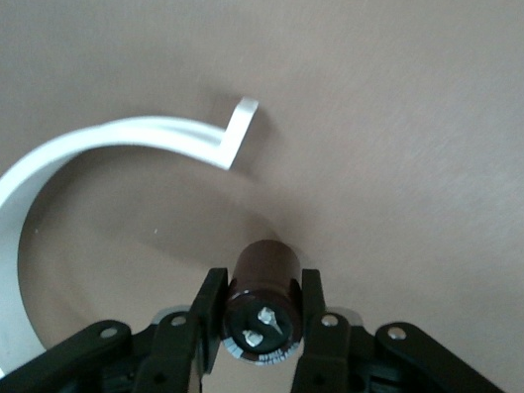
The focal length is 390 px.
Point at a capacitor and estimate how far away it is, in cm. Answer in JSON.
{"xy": [263, 294], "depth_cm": 12.5}
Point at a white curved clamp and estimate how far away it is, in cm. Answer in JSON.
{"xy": [27, 206], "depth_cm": 17.0}
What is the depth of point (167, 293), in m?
0.184
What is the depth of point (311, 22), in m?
0.160
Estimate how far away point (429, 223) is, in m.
0.174
